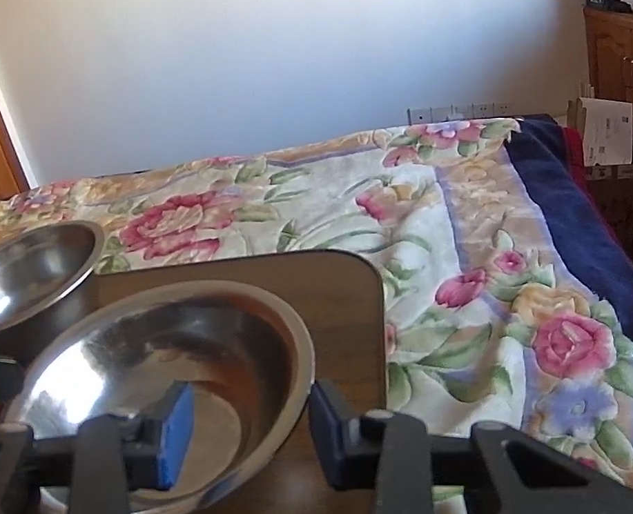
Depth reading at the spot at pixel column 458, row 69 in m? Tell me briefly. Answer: Depth: 1.73 meters.
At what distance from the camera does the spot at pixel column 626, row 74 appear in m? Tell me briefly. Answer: I'd say 1.35 meters.
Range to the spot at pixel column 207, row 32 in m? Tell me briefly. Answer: 1.74 meters.
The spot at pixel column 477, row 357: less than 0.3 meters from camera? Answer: No
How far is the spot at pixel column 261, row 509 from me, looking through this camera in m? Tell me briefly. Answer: That's 0.16 meters.
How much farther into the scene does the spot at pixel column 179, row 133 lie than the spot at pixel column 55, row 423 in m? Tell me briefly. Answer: I'd say 1.80 meters.
